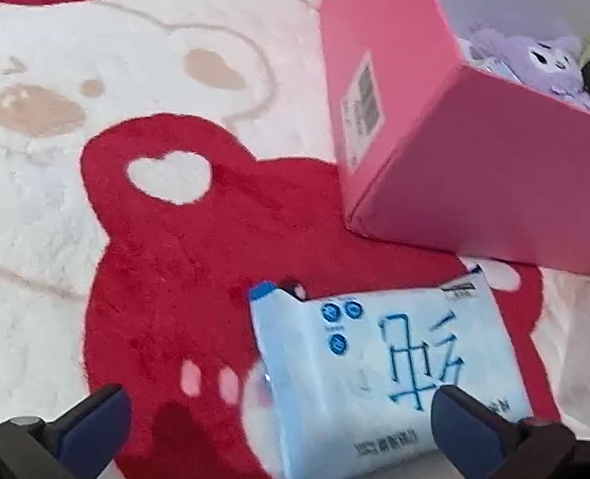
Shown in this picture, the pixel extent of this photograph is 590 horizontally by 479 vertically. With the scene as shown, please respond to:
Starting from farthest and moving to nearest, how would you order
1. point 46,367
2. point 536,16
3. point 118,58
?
point 536,16
point 118,58
point 46,367

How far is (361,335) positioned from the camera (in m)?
0.198

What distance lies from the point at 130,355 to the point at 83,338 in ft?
0.064

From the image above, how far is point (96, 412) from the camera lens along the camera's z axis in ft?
0.375

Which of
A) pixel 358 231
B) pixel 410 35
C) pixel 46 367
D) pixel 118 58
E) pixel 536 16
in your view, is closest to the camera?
pixel 46 367

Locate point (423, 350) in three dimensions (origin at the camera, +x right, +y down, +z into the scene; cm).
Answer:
(5.2, 4.4, 20.7)

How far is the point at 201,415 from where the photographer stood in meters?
0.184

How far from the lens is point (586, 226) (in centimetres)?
24.5

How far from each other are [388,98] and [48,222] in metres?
0.152

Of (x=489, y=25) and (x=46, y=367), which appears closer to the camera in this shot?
(x=46, y=367)

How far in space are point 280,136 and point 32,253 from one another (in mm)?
136

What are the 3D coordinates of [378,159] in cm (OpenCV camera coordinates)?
(3.4, -3.3, 21.6)

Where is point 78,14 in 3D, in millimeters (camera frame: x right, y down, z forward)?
(-128, -136, 281)

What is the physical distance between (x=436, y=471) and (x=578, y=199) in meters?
0.139

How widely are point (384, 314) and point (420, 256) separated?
64 mm

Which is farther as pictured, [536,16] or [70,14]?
[536,16]

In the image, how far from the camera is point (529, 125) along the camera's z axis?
184mm

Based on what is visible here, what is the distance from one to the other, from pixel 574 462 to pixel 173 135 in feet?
0.728

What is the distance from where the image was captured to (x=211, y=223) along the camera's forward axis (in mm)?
231

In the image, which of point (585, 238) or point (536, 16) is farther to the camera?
point (536, 16)

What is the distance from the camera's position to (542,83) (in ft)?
1.106

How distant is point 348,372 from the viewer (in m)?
0.189

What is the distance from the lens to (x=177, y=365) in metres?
0.192
